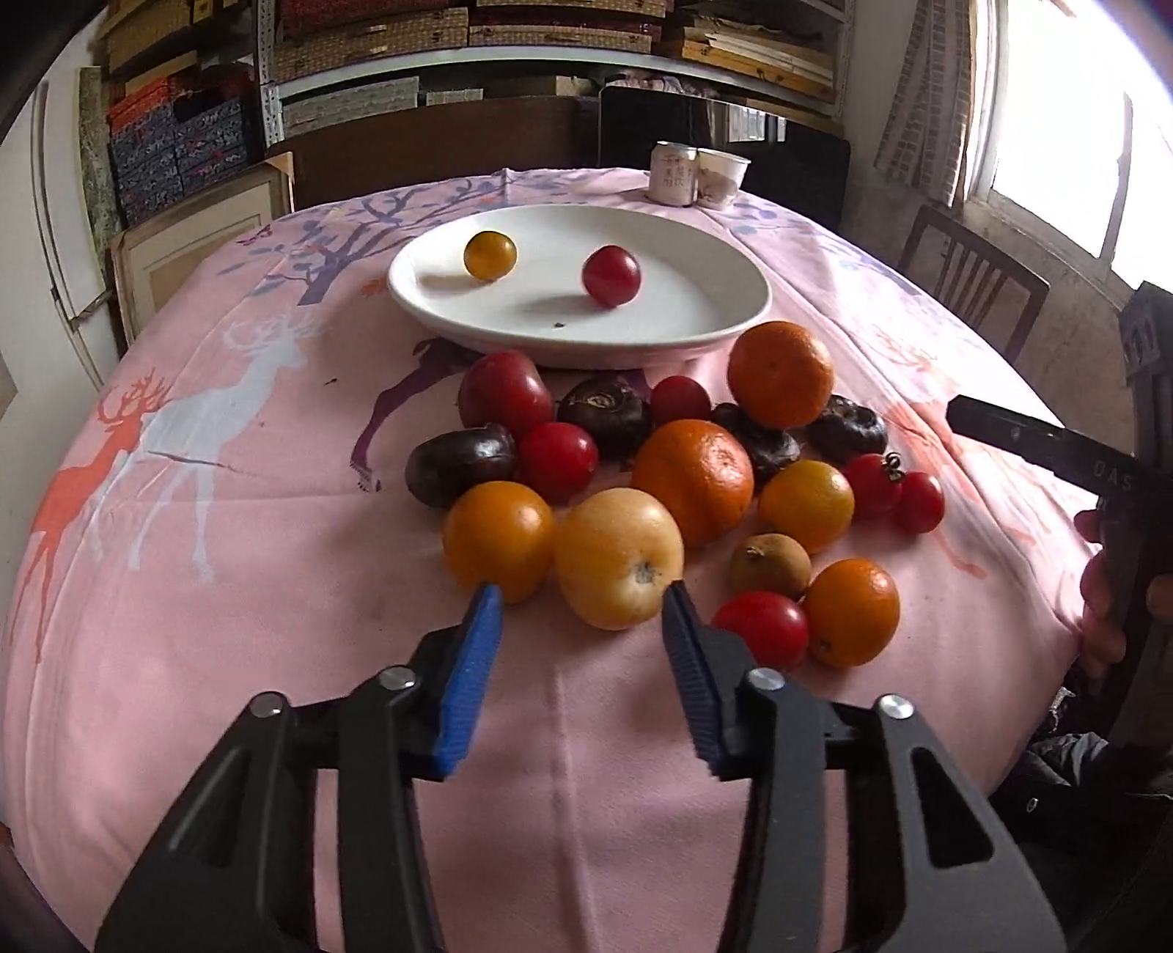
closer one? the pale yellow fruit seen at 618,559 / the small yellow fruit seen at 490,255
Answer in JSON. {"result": "pale yellow fruit"}
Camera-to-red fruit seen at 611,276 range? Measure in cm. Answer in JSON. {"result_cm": 25.9}
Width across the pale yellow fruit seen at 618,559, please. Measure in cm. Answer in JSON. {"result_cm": 4.0}
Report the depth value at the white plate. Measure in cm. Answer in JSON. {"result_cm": 28.8}
